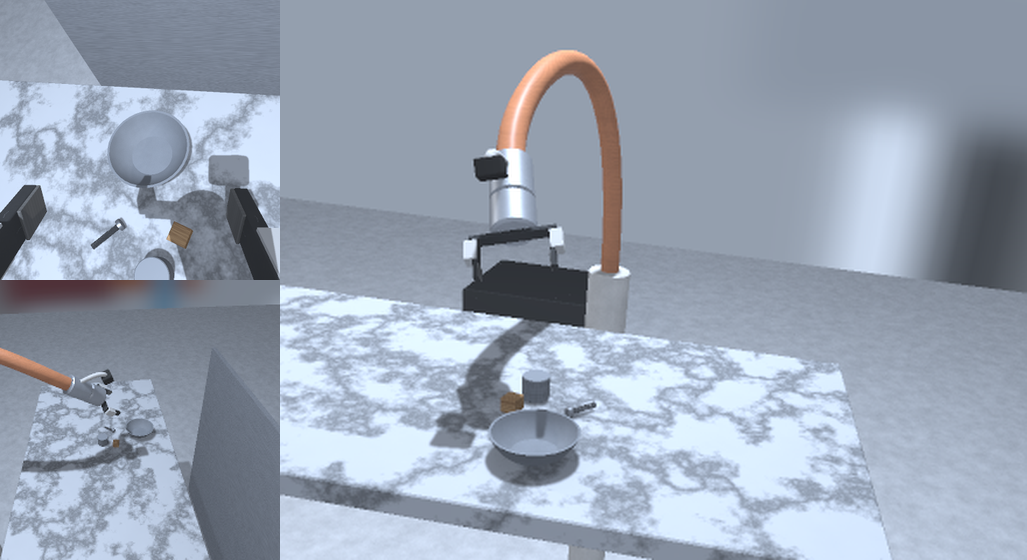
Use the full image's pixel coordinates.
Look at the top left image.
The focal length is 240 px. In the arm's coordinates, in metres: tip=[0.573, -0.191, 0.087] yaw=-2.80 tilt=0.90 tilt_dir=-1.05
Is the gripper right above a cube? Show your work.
Cube: pixel (179, 234)
Where the gripper would land if it went straight down: (180, 231)
Gap right in the picture: about -0.001 m
Gap up in the picture: about -0.003 m
Picture right, in the arm's axes = (cos(yaw), sin(yaw)) = (cos(-2.80), sin(-2.80)) = (-0.942, -0.335)
Picture up, in the arm's axes = (-sin(yaw), cos(yaw)) = (0.335, -0.942)
Move = gap right * picture right + gap up * picture up = -0.001 * (-0.942, -0.335) + (-0.003) * (0.335, -0.942) = (0.000, 0.003) m
New position = tip + move = (0.573, -0.191) + (0.000, 0.003) = (0.573, -0.188) m
Distance to move = sqrt(0.000^2 + 0.003^2) = 0.003 m
Lined up (within 0.02 m)? 0.003 < 0.02, so yes
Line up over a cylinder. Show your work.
Cylinder: pixel (154, 274)
Where the gripper would land if it went straight down: (180, 231)
Gap right in the picture: about -0.027 m
Gap up in the picture: about -0.042 m
Picture right, in the arm's axes = (cos(yaw), sin(yaw)) = (cos(-2.80), sin(-2.80)) = (-0.942, -0.335)
Picture up, in the arm's axes = (-sin(yaw), cos(yaw)) = (0.335, -0.942)
Move = gap right * picture right + gap up * picture up = -0.027 * (-0.942, -0.335) + (-0.042) * (0.335, -0.942) = (0.011, 0.049) m
New position = tip + move = (0.573, -0.191) + (0.011, 0.049) = (0.584, -0.142) m
Distance to move = sqrt(0.011^2 + 0.049^2) = 0.050 m
Lined up already (within 0.02 m)? 0.050 >= 0.02, so no
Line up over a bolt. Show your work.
Bolt: pixel (109, 234)
Where the gripper would land if it went straight down: (180, 231)
Gap right in the picture: about -0.090 m
Gap up in the picture: about -0.001 m
Picture right, in the arm's axes = (cos(yaw), sin(yaw)) = (cos(-2.80), sin(-2.80)) = (-0.942, -0.335)
Picture up, in the arm's axes = (-sin(yaw), cos(yaw)) = (0.335, -0.942)
Move = gap right * picture right + gap up * picture up = -0.090 * (-0.942, -0.335) + (-0.001) * (0.335, -0.942) = (0.084, 0.031) m
New position = tip + move = (0.573, -0.191) + (0.084, 0.031) = (0.657, -0.160) m
Distance to move = sqrt(0.084^2 + 0.031^2) = 0.090 m
Lined up already (within 0.02 m)? 0.090 >= 0.02, so no
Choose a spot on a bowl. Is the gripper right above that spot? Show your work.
Bowl: pixel (148, 149)
Where the gripper would land if it went straight down: (180, 231)
Gap right in the picture: about -0.046 m
Gap up in the picture: about 0.114 m
Picture right, in the arm's axes = (cos(yaw), sin(yaw)) = (cos(-2.80), sin(-2.80)) = (-0.942, -0.335)
Picture up, in the arm's axes = (-sin(yaw), cos(yaw)) = (0.335, -0.942)
Move = gap right * picture right + gap up * picture up = -0.046 * (-0.942, -0.335) + 0.114 * (0.335, -0.942) = (0.082, -0.092) m
New position = tip + move = (0.573, -0.191) + (0.082, -0.092) = (0.655, -0.283) m
Distance to move = sqrt(0.082^2 + (-0.092)^2) = 0.123 m
Lined up (within 0.02 m)? 0.123 >= 0.02, so no
